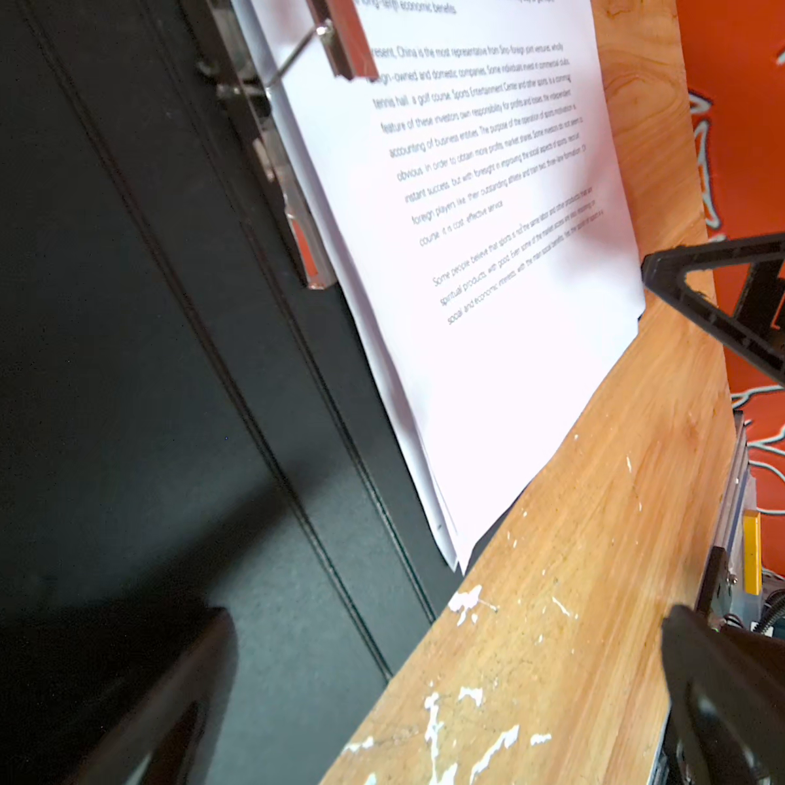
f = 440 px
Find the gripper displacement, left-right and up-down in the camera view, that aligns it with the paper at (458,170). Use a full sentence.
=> Getting the TCP in line with the paper at (458,170) takes 0.3 in to the right and 3.1 in up.
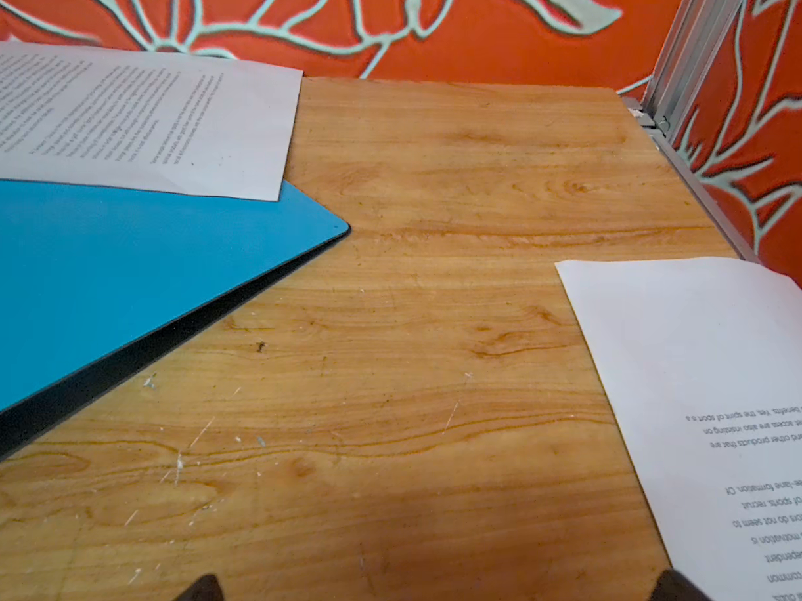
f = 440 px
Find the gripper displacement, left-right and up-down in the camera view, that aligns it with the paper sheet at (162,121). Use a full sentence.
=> Getting the TCP in line with the paper sheet at (162,121) takes 7.4 in to the left and 3.1 in up.
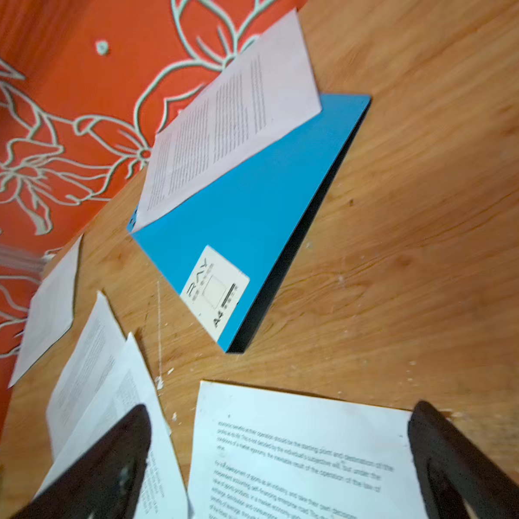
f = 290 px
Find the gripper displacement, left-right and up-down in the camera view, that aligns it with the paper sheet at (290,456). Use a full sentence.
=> Getting the TCP in line with the paper sheet at (290,456) takes 0.3 in to the right and 4.7 in down.
